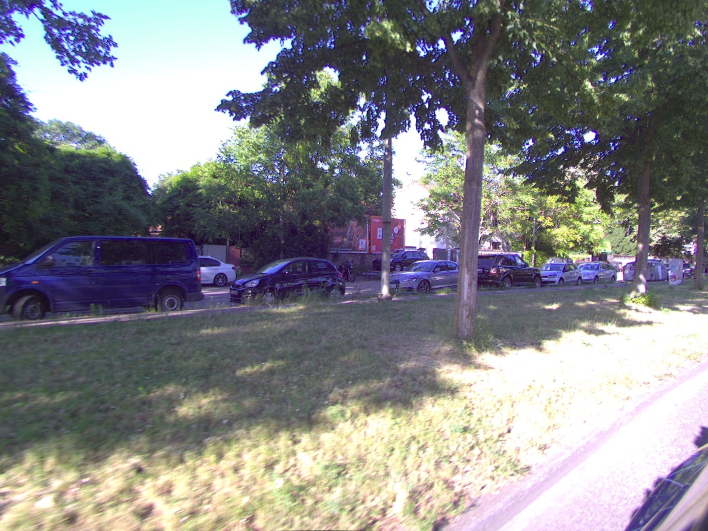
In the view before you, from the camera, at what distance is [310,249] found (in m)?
28.7

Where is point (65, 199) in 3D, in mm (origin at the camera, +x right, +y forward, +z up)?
(-12744, 18558, 2803)

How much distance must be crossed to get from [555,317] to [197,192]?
19.3 m

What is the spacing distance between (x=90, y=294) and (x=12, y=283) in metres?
1.46

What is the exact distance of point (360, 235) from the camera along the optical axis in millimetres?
31693

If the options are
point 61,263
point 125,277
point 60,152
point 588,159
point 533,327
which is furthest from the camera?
point 60,152

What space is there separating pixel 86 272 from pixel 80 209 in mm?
13969

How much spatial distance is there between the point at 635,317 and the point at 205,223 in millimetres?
18977

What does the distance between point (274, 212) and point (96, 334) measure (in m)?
23.1

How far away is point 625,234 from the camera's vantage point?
7413 centimetres

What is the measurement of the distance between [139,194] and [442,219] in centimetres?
2590

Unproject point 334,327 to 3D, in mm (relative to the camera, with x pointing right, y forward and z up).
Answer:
(-331, 7378, -994)

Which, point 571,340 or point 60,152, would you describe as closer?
point 571,340

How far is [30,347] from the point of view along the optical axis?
5.31 m

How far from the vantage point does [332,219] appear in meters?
23.9

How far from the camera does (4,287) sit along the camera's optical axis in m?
8.61

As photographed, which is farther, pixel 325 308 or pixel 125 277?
pixel 125 277

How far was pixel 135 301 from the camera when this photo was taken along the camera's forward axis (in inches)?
404

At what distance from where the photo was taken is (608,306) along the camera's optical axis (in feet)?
39.6

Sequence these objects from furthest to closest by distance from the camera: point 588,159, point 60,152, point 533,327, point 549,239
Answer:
1. point 549,239
2. point 60,152
3. point 588,159
4. point 533,327

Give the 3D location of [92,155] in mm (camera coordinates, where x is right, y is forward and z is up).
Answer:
(-14427, 23232, 5838)

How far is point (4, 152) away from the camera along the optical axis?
1701 cm

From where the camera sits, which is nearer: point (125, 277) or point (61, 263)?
point (61, 263)
